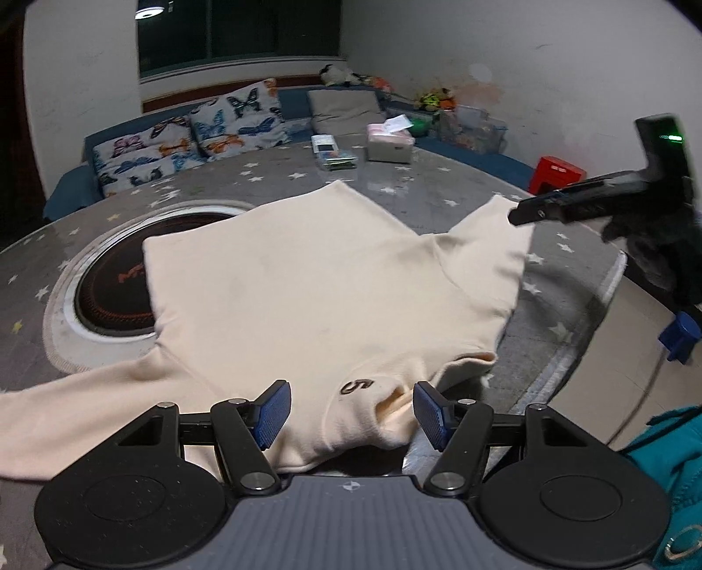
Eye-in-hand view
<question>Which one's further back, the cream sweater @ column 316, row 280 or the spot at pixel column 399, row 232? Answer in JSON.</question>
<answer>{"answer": "spot at pixel column 399, row 232"}</answer>
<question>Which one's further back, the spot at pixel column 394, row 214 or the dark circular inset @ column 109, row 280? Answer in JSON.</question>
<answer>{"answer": "spot at pixel column 394, row 214"}</answer>
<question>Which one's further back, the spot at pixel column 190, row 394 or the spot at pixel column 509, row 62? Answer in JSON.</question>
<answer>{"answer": "spot at pixel column 509, row 62"}</answer>
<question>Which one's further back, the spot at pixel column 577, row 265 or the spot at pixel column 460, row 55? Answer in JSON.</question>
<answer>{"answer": "spot at pixel column 460, row 55"}</answer>
